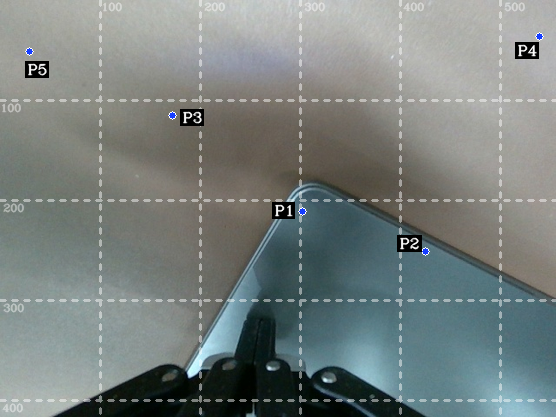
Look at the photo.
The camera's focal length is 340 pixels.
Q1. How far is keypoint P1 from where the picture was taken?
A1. 13.7 centimeters

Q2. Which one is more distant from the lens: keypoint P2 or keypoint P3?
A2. keypoint P2

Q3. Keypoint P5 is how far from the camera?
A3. 11.1 centimeters

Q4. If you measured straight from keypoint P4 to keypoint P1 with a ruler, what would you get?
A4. 10.0 centimeters

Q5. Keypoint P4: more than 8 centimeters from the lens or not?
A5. yes

